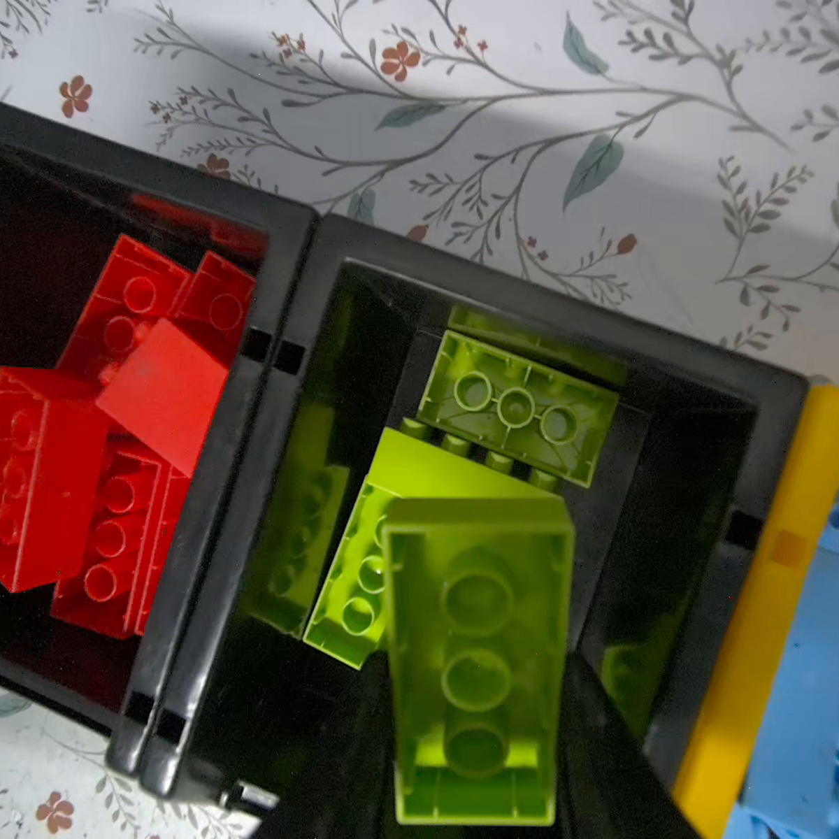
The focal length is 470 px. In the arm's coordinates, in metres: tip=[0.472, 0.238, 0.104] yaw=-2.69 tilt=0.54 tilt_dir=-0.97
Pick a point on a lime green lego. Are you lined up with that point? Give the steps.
Lime green lego: pixel (478, 581)
Spot straight below the gripper: (485, 679)
Gap right in the image ~ 0.000 m
Gap up in the image ~ 0.023 m
Image right, in the arm's axes = (cos(yaw), sin(yaw)) = (cos(-2.69), sin(-2.69)) = (-0.900, -0.436)
Image up, in the arm's axes = (-sin(yaw), cos(yaw)) = (0.436, -0.900)
Move = gap right * image right + gap up * image up = 0.000 * (-0.900, -0.436) + 0.023 * (0.436, -0.900) = (0.010, -0.021) m
Goal = tip + move = (0.472, 0.238) + (0.010, -0.021) = (0.482, 0.217) m
Distance to move = sqrt(0.010**2 + (-0.021)**2) = 0.023 m
Lined up (within 0.02 m)? 0.023 >= 0.02, so no
